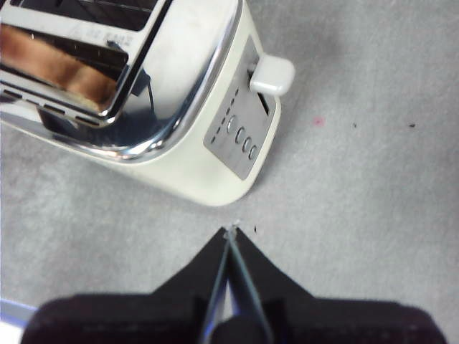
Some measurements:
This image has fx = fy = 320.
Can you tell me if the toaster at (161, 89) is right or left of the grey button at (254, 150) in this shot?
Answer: left
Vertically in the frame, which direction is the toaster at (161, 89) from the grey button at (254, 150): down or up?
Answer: up
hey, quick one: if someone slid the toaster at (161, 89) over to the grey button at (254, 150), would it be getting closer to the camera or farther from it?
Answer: farther
